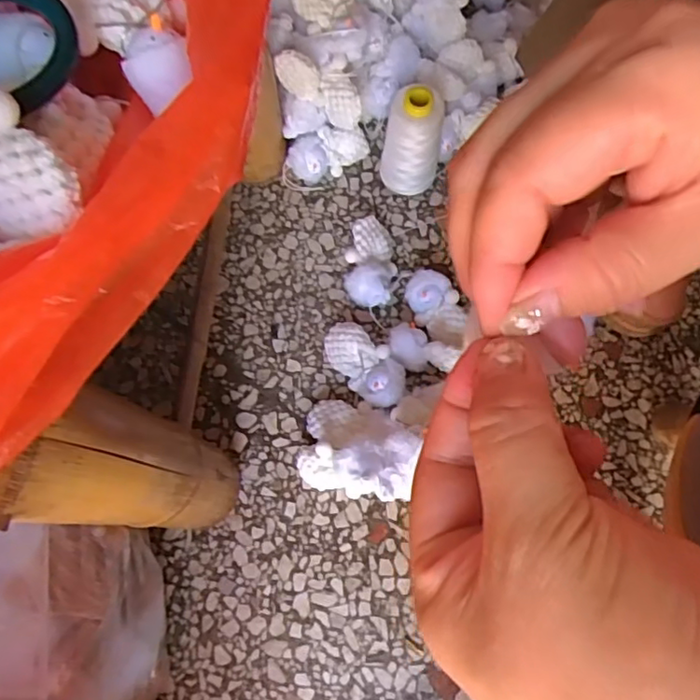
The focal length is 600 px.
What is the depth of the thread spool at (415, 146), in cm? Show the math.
Edges: (422, 85), (403, 196)
Real size ≈ 10.5 cm
Size in pixels = √((422 − 403)² + (196 − 85)²) = 113 px
Distance = focal length × real size ÷ size in pixels = 600 × 10.5 ÷ 113 = 55.8 cm
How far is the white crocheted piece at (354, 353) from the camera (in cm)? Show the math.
Edges: (350, 321), (350, 378)
Real size ≈ 5.1 cm
Size in pixels = 378 − 321 = 57 px
Distance = focal length × real size ÷ size in pixels = 600 × 5.1 ÷ 57 = 53.7 cm
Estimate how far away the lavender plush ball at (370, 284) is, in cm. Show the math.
Edges: (368, 260), (368, 308)
Real size ≈ 4.5 cm
Size in pixels = 308 − 260 = 48 px
Distance = focal length × real size ÷ size in pixels = 600 × 4.5 ÷ 48 = 56.2 cm
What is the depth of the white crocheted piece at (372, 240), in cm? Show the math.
Edges: (372, 215), (372, 258)
Real size ≈ 4.1 cm
Size in pixels = 258 − 215 = 43 px
Distance = focal length × real size ÷ size in pixels = 600 × 4.1 ÷ 43 = 57.2 cm
